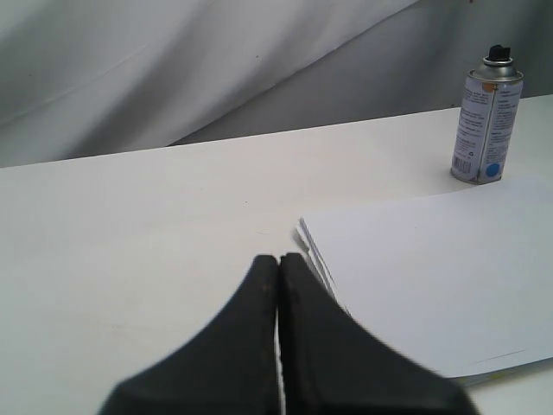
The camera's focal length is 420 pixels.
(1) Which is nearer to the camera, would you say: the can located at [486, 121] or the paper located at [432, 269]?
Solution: paper
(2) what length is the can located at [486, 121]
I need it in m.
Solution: 0.16
